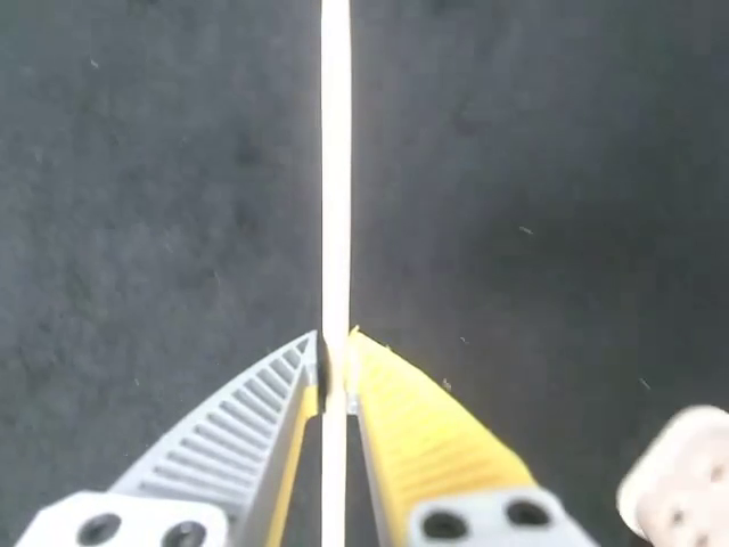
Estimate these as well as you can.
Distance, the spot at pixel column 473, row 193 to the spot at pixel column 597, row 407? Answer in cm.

I get 12.0 cm.

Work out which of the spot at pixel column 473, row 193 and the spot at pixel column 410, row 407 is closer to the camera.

The spot at pixel column 410, row 407 is nearer.

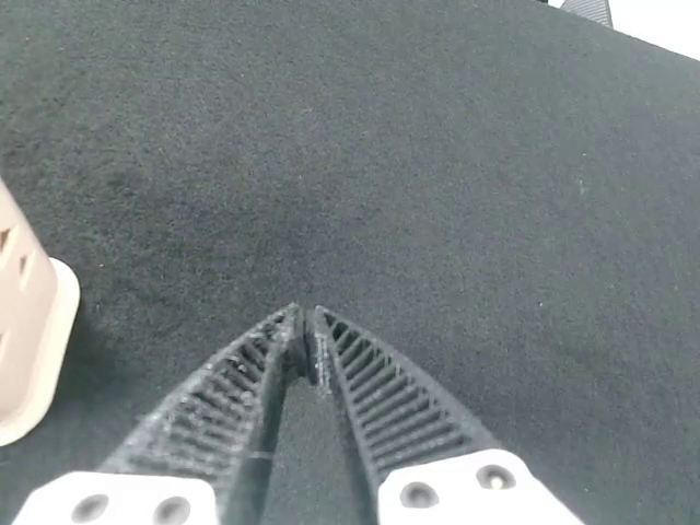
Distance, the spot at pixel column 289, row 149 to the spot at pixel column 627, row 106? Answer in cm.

I get 23.5 cm.

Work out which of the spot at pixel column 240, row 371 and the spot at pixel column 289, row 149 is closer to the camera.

The spot at pixel column 240, row 371 is nearer.

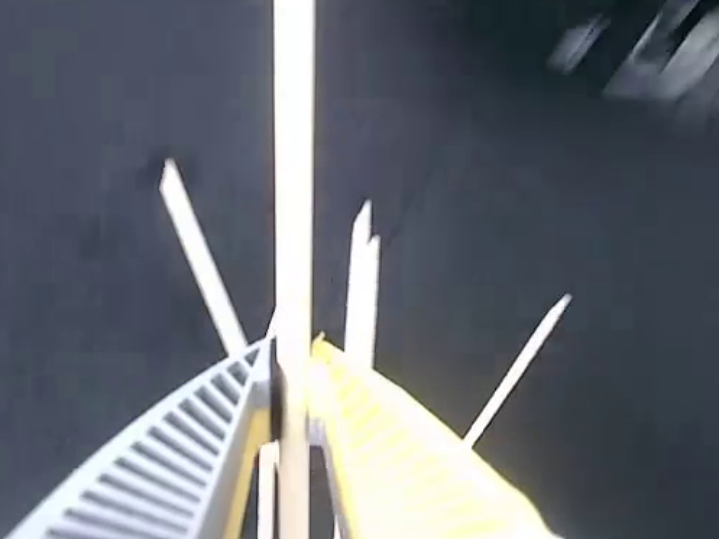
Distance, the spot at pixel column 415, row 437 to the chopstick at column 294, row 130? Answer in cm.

I get 5.9 cm.

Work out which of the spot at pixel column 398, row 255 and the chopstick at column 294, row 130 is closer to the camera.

The chopstick at column 294, row 130 is nearer.

